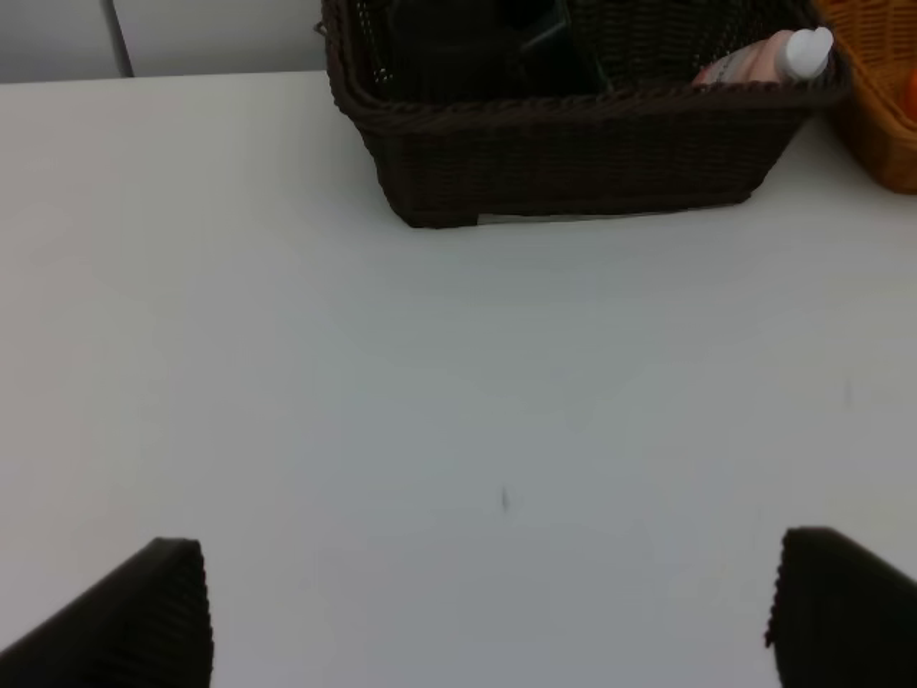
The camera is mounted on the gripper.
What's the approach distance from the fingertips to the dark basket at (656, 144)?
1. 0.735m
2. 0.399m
2. 0.399m
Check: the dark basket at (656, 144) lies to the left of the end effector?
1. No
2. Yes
1. No
